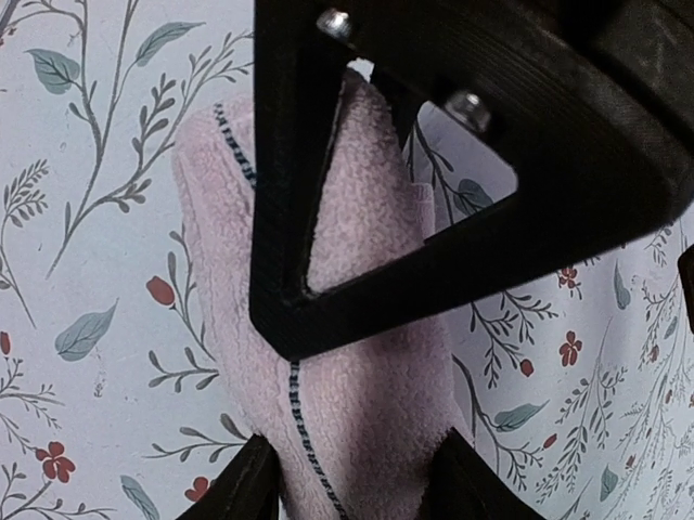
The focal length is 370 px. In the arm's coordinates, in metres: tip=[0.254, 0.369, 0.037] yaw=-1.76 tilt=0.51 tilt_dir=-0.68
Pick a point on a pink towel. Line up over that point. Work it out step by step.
Pink towel: pixel (355, 417)
Where the gripper would land: (353, 446)
Offset right in the picture: about -0.005 m
Offset up in the picture: about 0.017 m
Picture right, in the arm's axes = (cos(yaw), sin(yaw)) = (cos(-1.76), sin(-1.76)) = (-0.188, -0.982)
Picture up, in the arm's axes = (-sin(yaw), cos(yaw)) = (0.982, -0.188)
Move = offset right * picture right + offset up * picture up = -0.005 * (-0.188, -0.982) + 0.017 * (0.982, -0.188) = (0.018, 0.002) m
New position = tip + move = (0.254, 0.369) + (0.018, 0.002) = (0.272, 0.371) m
Length of the move = sqrt(0.018^2 + 0.002^2) = 0.018 m
Lined up to begin with (within 0.02 m)? 0.018 < 0.02, so yes
